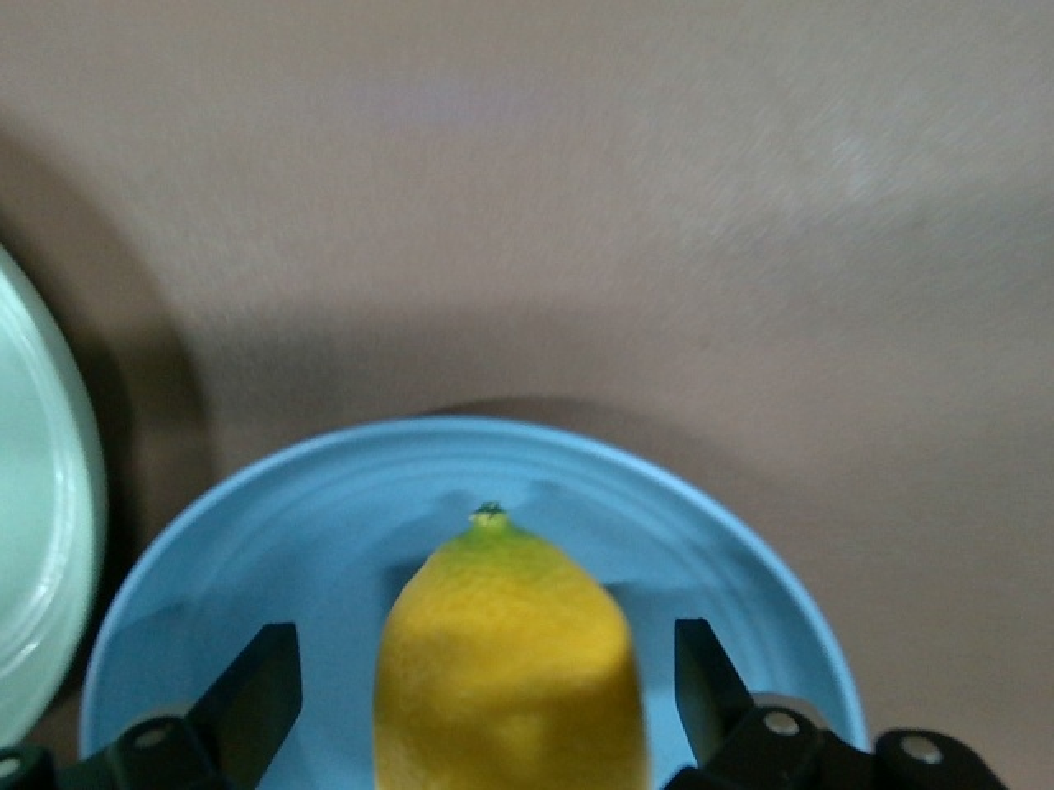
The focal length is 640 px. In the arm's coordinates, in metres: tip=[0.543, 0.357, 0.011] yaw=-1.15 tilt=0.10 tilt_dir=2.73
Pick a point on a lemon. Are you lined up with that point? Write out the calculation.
Lemon: at (501, 669)
Going straight down, the gripper lands at: (488, 629)
Gap right in the picture ≈ 0.008 m
Gap up in the picture ≈ 0.015 m (measured parallel to the ground, though from here the point appears below the landing spot)
Picture right, in the arm's axes = (cos(yaw), sin(yaw)) = (cos(-1.15), sin(-1.15)) = (0.408, -0.913)
Picture up, in the arm's axes = (-sin(yaw), cos(yaw)) = (0.913, 0.408)
Move = gap right × picture right + gap up × picture up = 0.008 × (0.408, -0.913) + 0.015 × (0.913, 0.408) = (0.017, -0.001) m
Goal = tip + move = (0.543, 0.357) + (0.017, -0.001) = (0.560, 0.356) m
Length of the move = √(0.017² + (-0.001)²) = 0.017 m
Lined up (within 0.02 m)? 0.017 < 0.02, so yes
